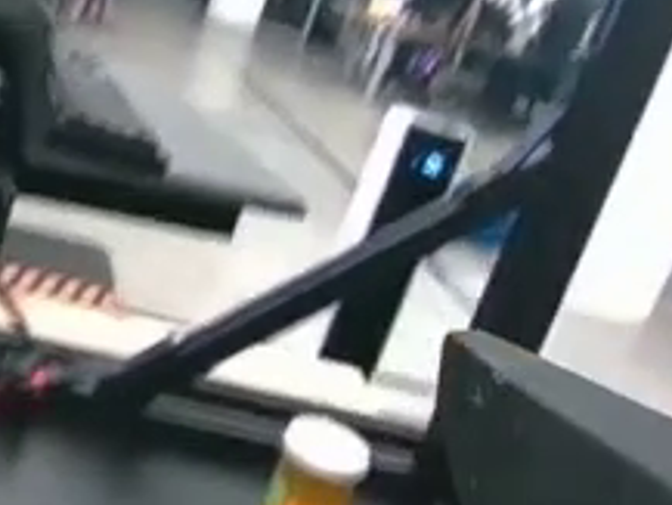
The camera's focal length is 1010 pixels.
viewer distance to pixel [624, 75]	22.7 inches
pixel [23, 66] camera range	11.3 inches
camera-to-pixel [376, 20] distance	190.7 inches
